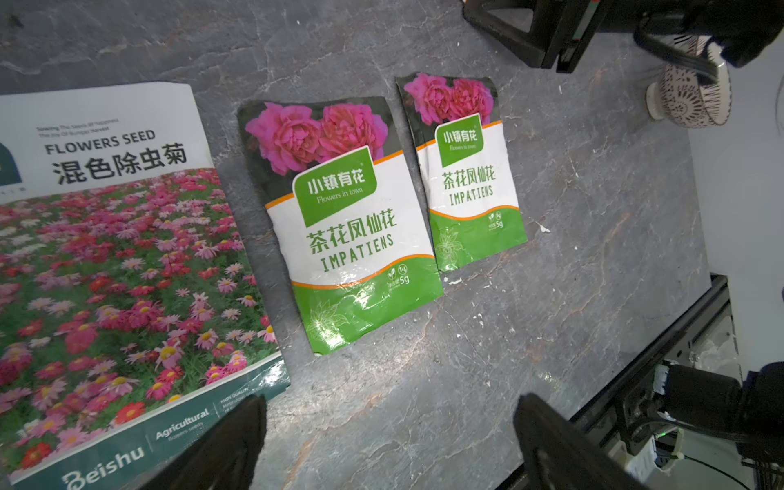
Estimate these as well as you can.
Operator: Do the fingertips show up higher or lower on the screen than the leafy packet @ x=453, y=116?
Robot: Lower
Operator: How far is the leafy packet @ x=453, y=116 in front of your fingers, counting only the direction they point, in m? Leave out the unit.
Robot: 0.187
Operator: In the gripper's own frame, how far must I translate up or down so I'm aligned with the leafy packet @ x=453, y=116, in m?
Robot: up 0.076
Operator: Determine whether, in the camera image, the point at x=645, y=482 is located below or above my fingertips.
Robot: Below
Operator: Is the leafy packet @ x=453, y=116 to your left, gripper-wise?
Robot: No
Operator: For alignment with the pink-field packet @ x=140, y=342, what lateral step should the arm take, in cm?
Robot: left 12.3
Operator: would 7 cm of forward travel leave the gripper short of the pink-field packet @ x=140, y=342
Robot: No
